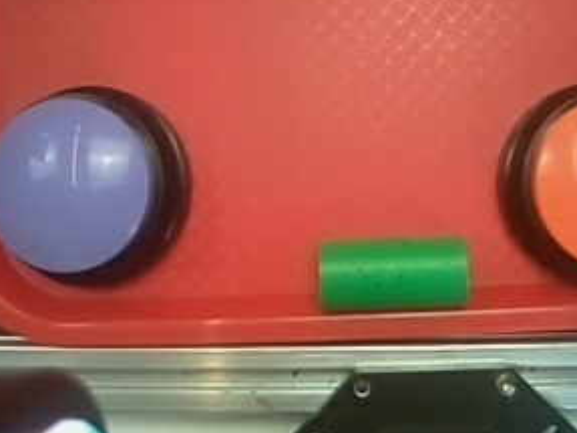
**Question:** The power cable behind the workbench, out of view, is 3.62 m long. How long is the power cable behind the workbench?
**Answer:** The power cable is 3.62 m long.

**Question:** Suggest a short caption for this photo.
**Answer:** Two domed buttons and a cylinder on a tray

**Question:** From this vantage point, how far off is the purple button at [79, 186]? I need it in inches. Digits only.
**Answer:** 10.7

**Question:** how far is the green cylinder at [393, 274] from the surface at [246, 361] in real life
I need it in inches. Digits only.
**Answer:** 2.9

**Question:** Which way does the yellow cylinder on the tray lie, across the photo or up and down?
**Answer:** The cylinder is green, not yellow, and it lies across the photo.

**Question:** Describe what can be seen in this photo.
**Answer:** A red tray with a textured surface holds two round domed buttons with dark bases, one bluish-purple on the left and one orange cut off at the right edge. A green cylinder lies on its side between them, near the tray's lower rim. Below the tray are a silvery metal rail and a black plate with screws or holes.

